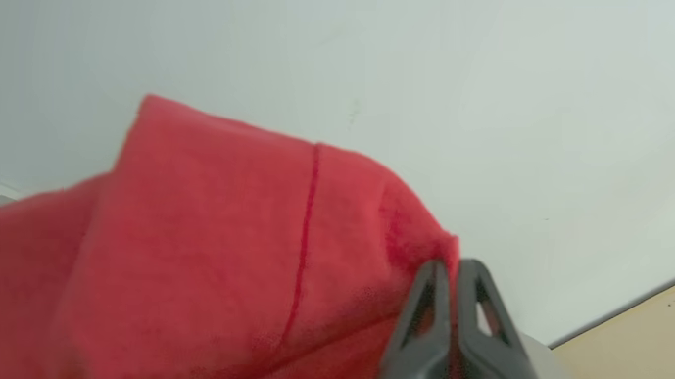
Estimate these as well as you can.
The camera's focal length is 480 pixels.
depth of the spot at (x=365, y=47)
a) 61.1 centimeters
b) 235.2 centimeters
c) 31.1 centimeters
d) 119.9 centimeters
a
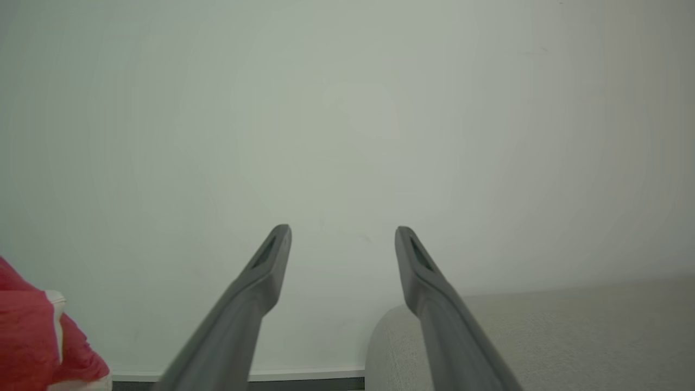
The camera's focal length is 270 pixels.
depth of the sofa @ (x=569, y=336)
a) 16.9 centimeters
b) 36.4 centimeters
b
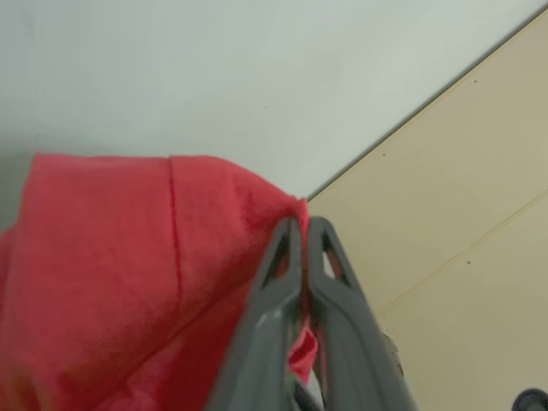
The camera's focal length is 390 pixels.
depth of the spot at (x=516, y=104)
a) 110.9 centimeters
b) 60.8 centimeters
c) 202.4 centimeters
a
